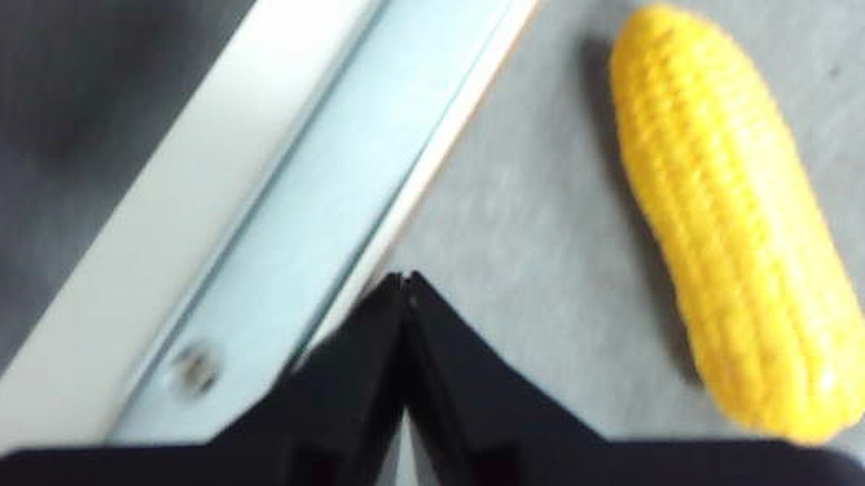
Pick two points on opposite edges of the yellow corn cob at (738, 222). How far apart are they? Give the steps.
True span ~ 4.5 cm
Endpoints: (661, 253), (812, 193)
Span in pixels = sqrt((812 - 661)**2 + (253 - 193)**2) = 162 px
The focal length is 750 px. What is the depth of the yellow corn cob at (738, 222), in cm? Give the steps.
Depth = focal length * true span / span in pixels = 750 * 4.5 / 162 = 20.8 cm
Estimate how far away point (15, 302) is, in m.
0.20
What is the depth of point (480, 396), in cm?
8.7
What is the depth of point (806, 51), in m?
0.26
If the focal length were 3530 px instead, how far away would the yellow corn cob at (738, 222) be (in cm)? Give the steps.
Depth = focal length * true span / span in pixels = 3530 * 4.5 / 162 = 98.1 cm
